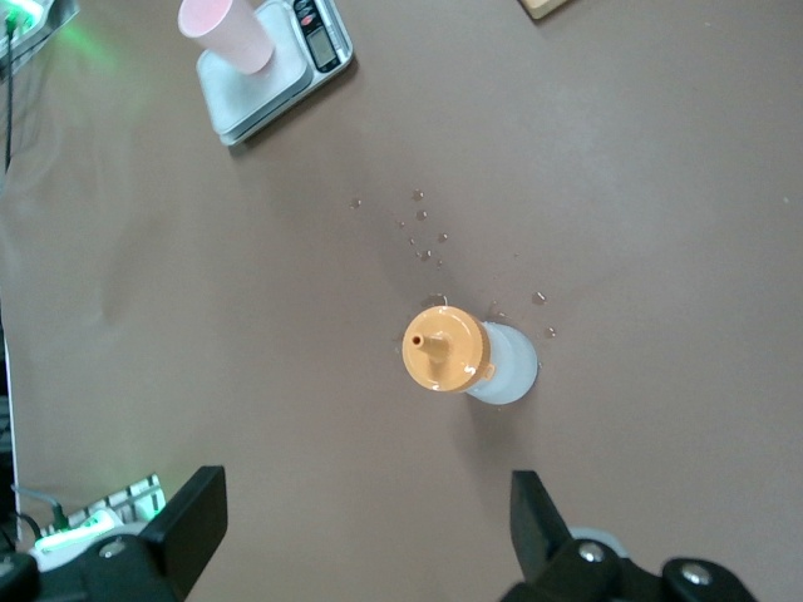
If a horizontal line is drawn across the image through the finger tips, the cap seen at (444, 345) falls above it.
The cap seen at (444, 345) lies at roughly 29.3 centimetres from the camera.
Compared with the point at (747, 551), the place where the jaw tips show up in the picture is higher.
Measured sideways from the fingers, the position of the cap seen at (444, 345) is 3.6 centimetres right.
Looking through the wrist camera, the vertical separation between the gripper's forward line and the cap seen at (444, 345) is 1.9 centimetres up.
